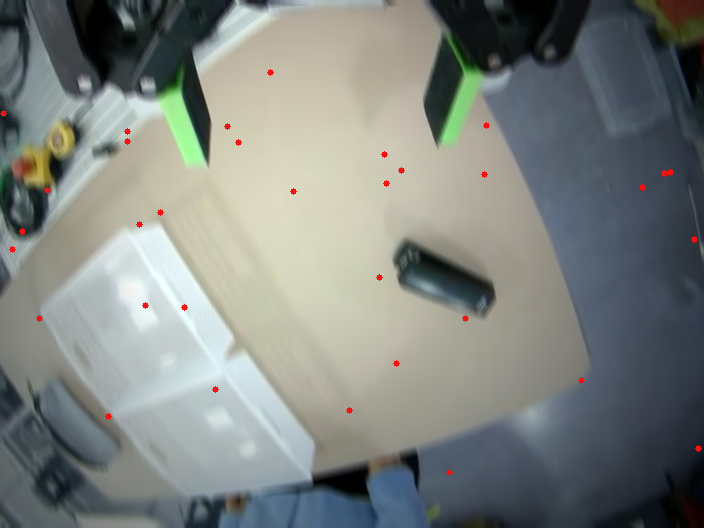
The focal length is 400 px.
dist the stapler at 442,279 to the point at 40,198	0.834 meters
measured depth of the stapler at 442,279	0.402 meters
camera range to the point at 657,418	1.494 meters
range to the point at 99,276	0.547 meters
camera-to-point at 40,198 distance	0.679 meters
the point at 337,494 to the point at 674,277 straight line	1.552 meters
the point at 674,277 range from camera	1.275 meters
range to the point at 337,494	0.680 meters
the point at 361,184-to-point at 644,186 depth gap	0.753 meters
